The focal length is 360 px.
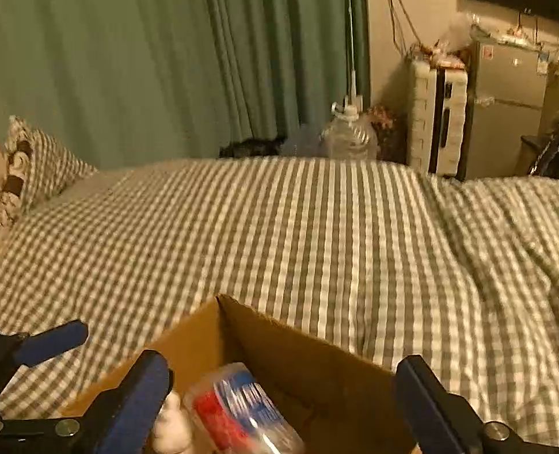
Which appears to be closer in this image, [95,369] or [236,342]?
[236,342]

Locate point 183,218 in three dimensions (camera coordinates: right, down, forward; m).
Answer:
(-0.156, -0.015, 0.563)

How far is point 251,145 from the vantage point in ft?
7.617

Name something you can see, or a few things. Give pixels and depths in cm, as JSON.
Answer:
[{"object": "pillow", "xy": [35, 163], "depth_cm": 60.0}]

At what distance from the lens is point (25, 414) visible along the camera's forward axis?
0.285 metres

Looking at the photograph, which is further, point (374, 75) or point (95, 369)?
point (374, 75)

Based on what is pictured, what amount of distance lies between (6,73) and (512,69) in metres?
2.038

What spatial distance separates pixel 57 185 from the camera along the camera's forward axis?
27.73 inches

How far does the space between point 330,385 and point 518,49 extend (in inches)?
72.49

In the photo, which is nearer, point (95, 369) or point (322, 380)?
point (322, 380)

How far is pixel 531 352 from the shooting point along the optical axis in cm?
27.2

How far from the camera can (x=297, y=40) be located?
196.4cm

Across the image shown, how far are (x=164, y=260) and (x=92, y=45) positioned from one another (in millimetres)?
1041

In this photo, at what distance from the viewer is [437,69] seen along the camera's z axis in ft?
4.753

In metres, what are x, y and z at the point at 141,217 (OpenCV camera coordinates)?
(-0.239, -0.019, 0.586)

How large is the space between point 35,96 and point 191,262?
865 mm

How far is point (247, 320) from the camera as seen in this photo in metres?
0.293

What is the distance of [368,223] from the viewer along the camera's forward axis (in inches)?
19.18
